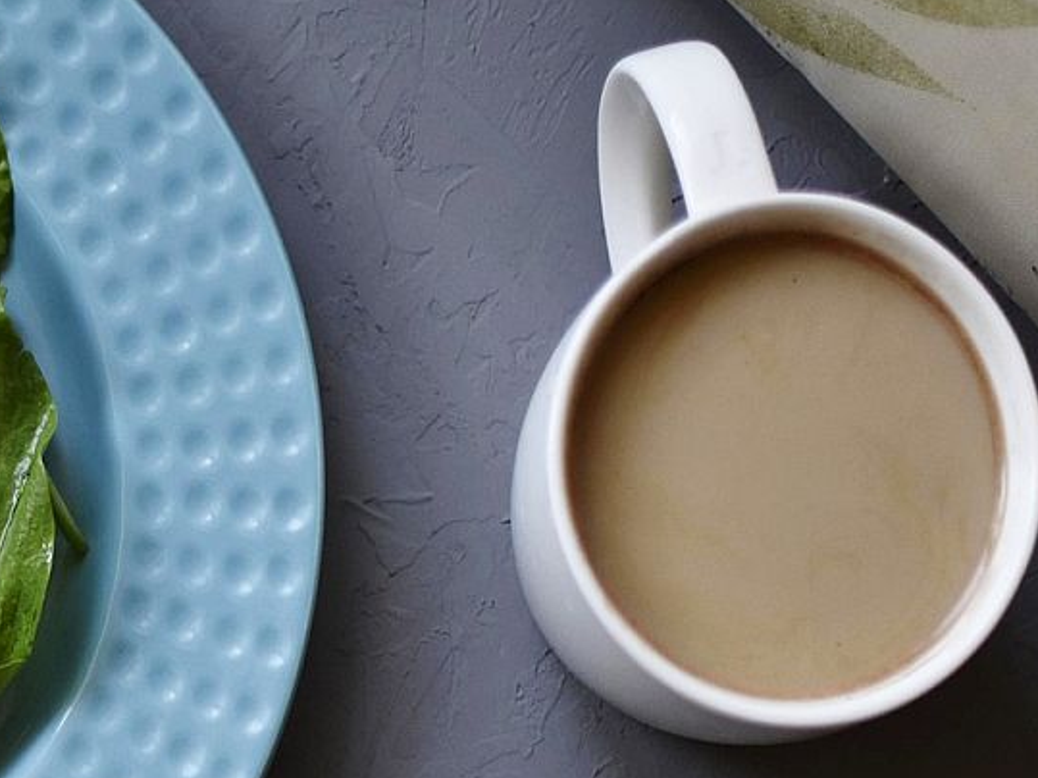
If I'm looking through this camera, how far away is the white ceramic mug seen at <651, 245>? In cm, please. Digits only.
37.5
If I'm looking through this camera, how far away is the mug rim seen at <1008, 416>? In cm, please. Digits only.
38.0
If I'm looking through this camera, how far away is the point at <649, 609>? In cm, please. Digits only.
38.2
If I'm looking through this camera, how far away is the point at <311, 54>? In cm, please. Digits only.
45.2
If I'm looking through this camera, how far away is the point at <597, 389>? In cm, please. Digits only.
38.3
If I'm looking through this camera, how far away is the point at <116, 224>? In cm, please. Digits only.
42.4
